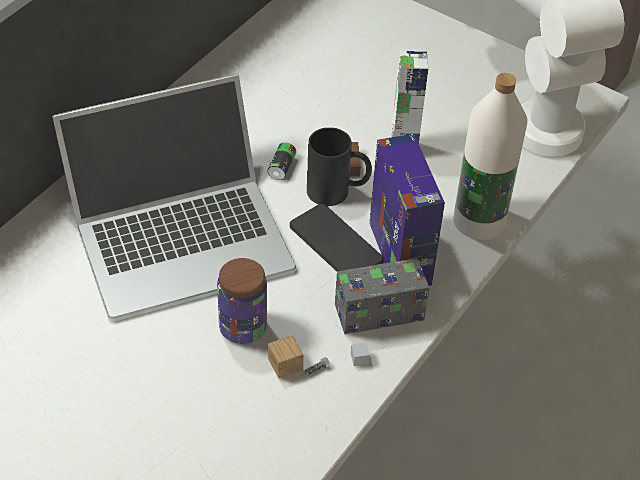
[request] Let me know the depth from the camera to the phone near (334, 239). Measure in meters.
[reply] 2.06 m
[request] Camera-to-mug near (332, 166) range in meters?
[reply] 2.05 m
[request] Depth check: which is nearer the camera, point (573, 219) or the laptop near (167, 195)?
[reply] the laptop near (167, 195)
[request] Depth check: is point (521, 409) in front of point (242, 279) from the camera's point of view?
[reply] no
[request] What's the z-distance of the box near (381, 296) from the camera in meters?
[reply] 1.89 m
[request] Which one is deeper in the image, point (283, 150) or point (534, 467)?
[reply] point (534, 467)
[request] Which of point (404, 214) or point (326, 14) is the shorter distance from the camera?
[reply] point (404, 214)
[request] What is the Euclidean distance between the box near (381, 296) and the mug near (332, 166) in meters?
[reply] 0.27 m
